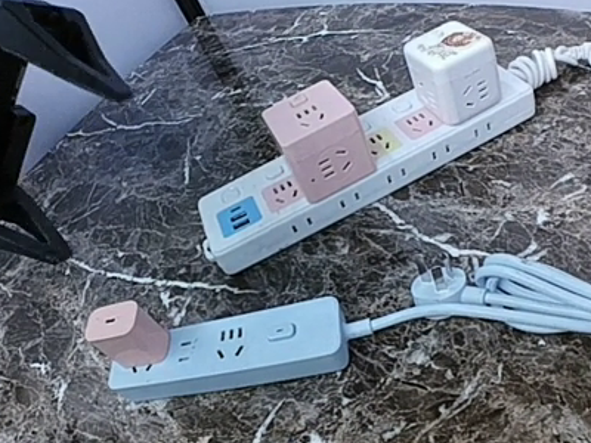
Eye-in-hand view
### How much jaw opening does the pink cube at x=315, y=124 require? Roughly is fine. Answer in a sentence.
The physical width of the pink cube at x=315, y=124 comes out to 6 cm.

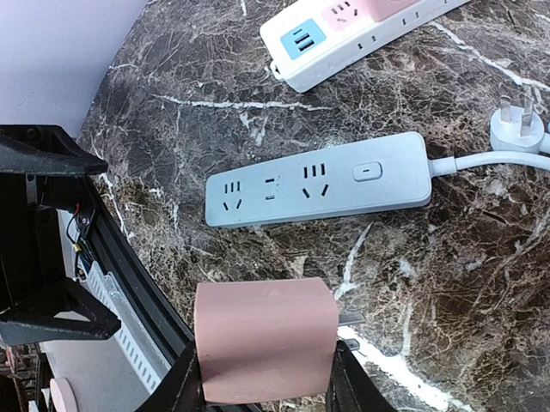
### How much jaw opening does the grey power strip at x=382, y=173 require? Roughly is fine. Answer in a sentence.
The physical width of the grey power strip at x=382, y=173 comes out to 4 cm.

